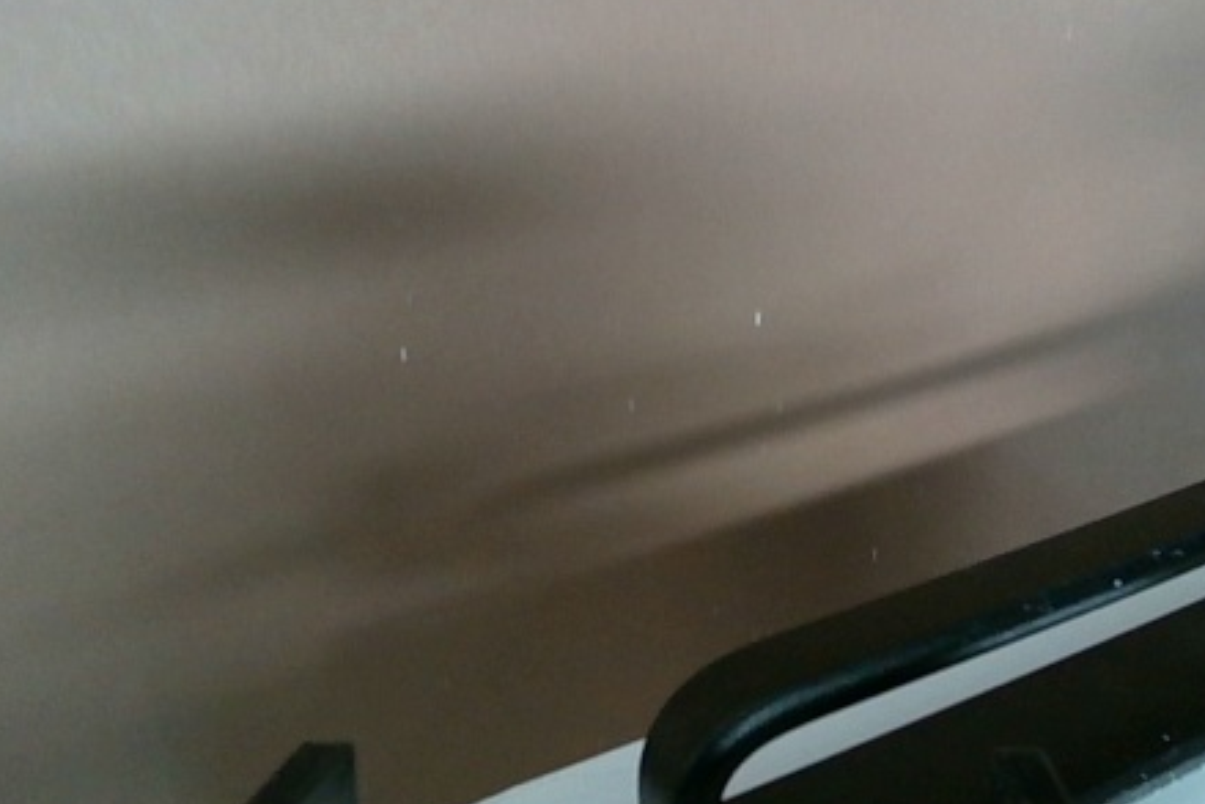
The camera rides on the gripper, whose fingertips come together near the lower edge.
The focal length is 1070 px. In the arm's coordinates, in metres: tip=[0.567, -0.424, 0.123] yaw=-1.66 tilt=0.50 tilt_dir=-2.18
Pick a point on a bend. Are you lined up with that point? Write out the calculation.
Bend: at (690, 797)
Spot straight below the gripper: (671, 770)
Gap right in the picture ≈ -0.004 m
Gap up in the picture ≈ 0.011 m, after correcting for the viewing angle (in raw pixels, the point is below the landing spot)
Picture right, in the arm's axes = (cos(yaw), sin(yaw)) = (cos(-1.66), sin(-1.66)) = (-0.089, -0.996)
Picture up, in the arm's axes = (-sin(yaw), cos(yaw)) = (0.996, -0.089)
Move = gap right × picture right + gap up × picture up = -0.004 × (-0.089, -0.996) + 0.011 × (0.996, -0.089) = (0.011, 0.003) m
Target = tip + move = (0.567, -0.424) + (0.011, 0.003) = (0.578, -0.421) m
Length of the move = √(0.011² + 0.003²) = 0.011 m
Lined up (within 0.02 m)? 0.011 < 0.02, so yes
